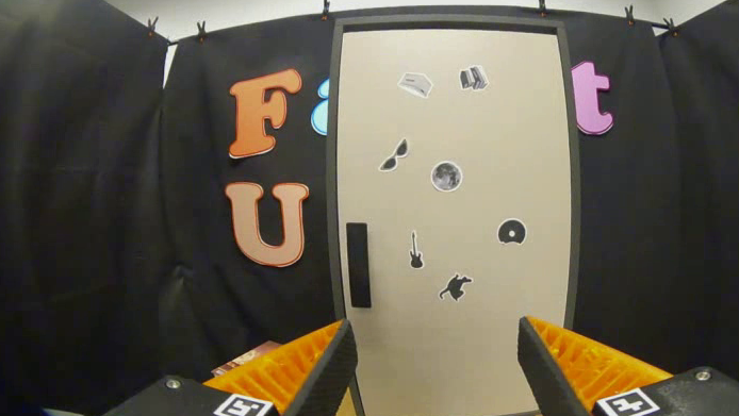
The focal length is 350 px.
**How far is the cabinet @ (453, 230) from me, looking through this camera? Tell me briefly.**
The z-distance from the camera to the cabinet @ (453, 230) is 48.9 cm.

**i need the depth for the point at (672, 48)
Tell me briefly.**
The camera is separated from the point at (672, 48) by 78.5 cm.

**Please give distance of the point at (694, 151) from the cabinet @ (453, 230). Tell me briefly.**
The distance separating the point at (694, 151) and the cabinet @ (453, 230) is roughly 102.2 cm.

